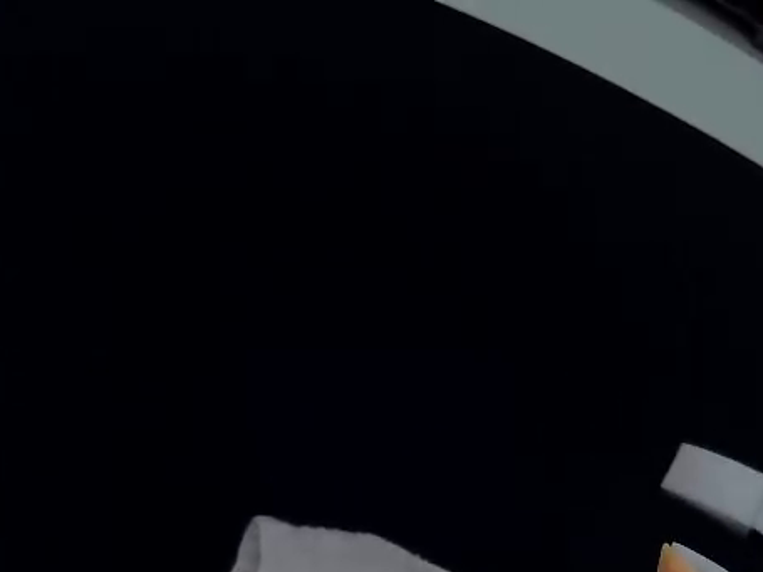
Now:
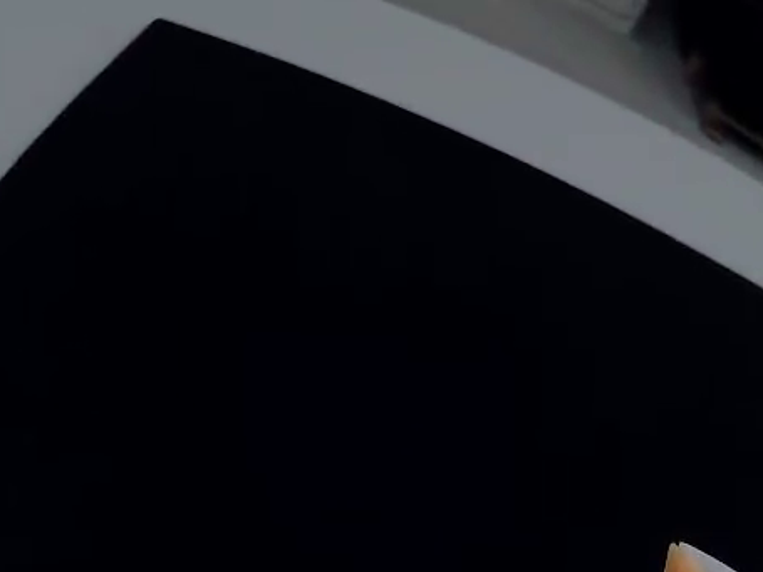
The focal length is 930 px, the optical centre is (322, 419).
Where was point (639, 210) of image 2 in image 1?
[581, 63]
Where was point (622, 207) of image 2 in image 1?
[563, 60]
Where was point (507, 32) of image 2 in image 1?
out of view
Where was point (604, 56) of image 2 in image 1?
out of view
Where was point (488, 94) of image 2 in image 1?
out of view
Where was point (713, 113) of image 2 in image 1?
out of view
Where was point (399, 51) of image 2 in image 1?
out of view
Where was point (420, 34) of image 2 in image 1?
out of view
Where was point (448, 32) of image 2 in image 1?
out of view
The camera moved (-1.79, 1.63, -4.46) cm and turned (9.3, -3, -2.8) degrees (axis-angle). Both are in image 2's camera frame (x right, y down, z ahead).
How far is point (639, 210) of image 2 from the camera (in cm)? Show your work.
Match in image 1: (581, 63)
Lens distortion: too large to triangulate
Depth ≈ 81.7 cm
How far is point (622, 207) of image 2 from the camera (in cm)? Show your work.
Match in image 1: (563, 60)
Lens distortion: too large to triangulate
Depth ≈ 80.8 cm
